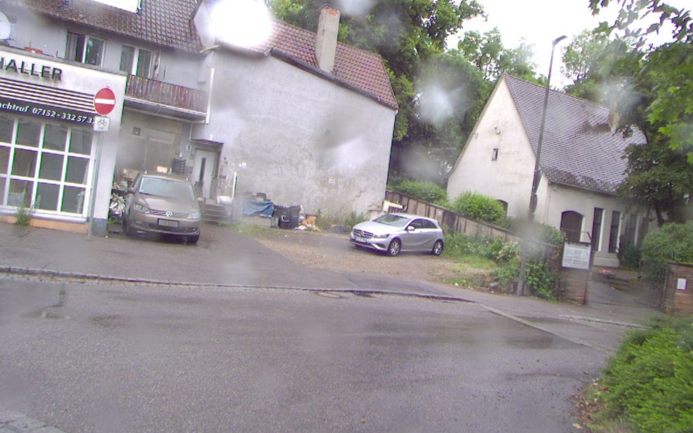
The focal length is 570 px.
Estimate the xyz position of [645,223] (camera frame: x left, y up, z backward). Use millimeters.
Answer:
(-17726, -386, -32878)

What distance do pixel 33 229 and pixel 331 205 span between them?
15644 millimetres

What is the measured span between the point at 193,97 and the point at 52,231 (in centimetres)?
1229

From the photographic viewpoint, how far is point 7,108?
1295 centimetres

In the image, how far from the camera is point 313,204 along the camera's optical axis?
2717 cm

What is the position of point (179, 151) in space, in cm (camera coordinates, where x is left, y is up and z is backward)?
(722, 273, -2559)

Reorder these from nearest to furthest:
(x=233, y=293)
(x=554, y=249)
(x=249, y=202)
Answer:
(x=233, y=293) < (x=554, y=249) < (x=249, y=202)

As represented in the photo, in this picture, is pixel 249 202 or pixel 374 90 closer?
pixel 249 202

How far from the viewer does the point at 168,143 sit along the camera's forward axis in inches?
998

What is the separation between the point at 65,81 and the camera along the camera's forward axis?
45.7 ft

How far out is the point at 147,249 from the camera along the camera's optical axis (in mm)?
13243

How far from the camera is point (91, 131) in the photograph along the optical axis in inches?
557

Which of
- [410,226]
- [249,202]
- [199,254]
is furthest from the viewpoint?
[249,202]

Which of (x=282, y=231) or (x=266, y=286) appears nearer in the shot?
(x=266, y=286)

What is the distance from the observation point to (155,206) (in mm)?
15044

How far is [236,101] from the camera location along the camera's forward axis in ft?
83.2

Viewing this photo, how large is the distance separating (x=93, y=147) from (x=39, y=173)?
4.14 ft

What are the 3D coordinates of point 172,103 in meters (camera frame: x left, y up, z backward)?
(7.08, 4.50, -24.17)

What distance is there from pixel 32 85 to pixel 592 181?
27.5m

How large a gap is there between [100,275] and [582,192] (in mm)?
27357

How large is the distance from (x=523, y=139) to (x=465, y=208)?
892 centimetres

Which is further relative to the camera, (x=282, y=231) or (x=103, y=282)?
(x=282, y=231)

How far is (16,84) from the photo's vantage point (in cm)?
1370
